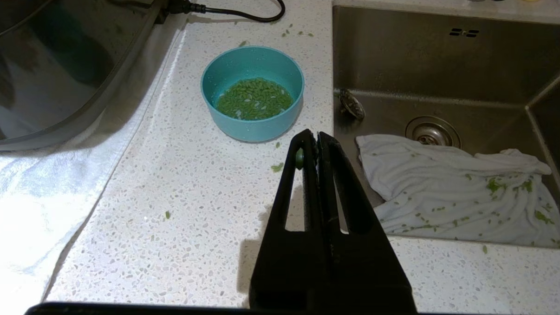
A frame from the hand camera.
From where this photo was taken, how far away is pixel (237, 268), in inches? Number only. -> 10.2
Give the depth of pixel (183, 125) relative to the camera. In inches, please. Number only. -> 13.1
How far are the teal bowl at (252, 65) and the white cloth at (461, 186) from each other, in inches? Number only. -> 15.8
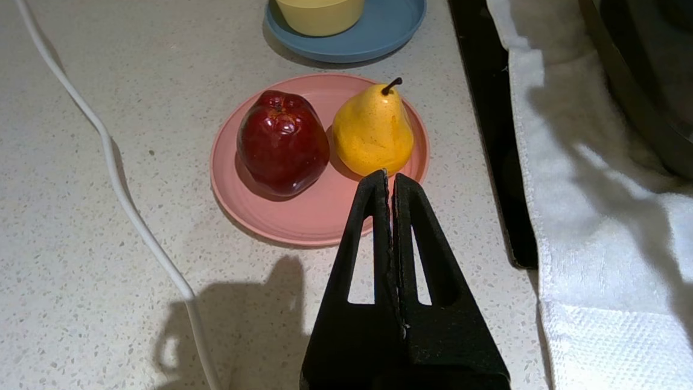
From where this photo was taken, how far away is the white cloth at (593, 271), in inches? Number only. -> 11.5
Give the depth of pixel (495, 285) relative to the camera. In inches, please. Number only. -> 11.8
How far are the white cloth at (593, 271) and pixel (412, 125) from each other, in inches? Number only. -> 7.7
